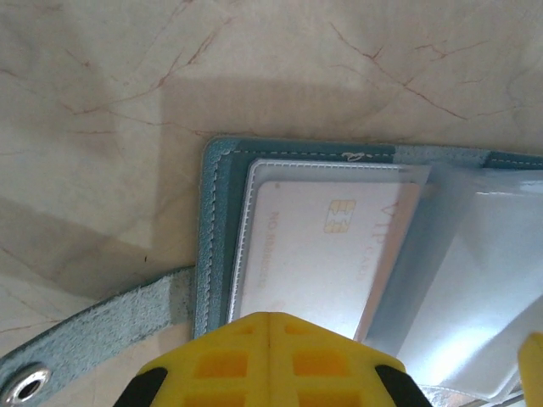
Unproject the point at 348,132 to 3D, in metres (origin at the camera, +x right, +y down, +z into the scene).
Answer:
(0.024, -0.021, 0.098)

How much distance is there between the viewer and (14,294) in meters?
0.087

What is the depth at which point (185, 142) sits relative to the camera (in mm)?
84

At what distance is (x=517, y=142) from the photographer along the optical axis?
0.411ft

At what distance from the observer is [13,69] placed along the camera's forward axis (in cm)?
6.6

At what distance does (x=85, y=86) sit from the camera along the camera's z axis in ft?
0.233

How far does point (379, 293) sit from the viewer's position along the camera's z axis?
0.402ft

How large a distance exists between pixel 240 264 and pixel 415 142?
2.71 inches

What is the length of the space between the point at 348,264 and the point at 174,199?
60 millimetres

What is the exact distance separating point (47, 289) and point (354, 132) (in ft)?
0.318

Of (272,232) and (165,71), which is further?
(272,232)

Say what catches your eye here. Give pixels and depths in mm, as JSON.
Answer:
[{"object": "metal snap", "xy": [25, 389], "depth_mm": 92}, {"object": "teal strap", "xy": [94, 326], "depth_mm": 96}, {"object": "gold chip", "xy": [339, 216], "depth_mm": 101}]

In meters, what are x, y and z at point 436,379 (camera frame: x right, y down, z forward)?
(0.070, 0.072, 0.135)

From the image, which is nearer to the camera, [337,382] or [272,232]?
[337,382]

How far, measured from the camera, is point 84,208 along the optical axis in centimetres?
8.3

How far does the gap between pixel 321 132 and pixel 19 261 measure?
0.284 ft

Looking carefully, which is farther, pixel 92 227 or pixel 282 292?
pixel 282 292

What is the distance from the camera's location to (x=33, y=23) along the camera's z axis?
6.4 cm
